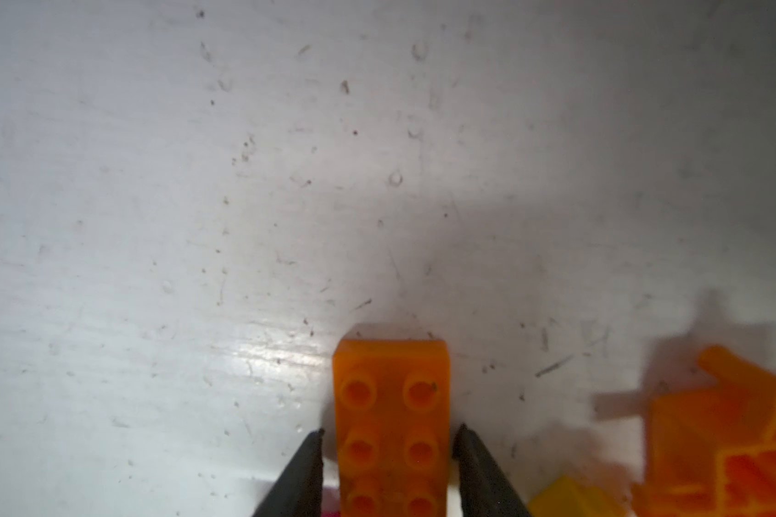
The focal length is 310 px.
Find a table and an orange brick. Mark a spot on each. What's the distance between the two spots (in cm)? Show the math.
Table: at (191, 190), depth ≈ 8.5 cm
Orange brick: at (391, 396), depth ≈ 8.2 cm
Offset in the image plane ≈ 7.5 cm
Depth offset = 8.5 - 8.2 = 0.3 cm
Distance = √(offset in the image plane² + depth offset²) = √(7.5² + 0.3²) = 7.5 cm
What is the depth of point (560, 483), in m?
0.10
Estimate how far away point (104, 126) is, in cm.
8.3
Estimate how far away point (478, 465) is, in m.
0.08
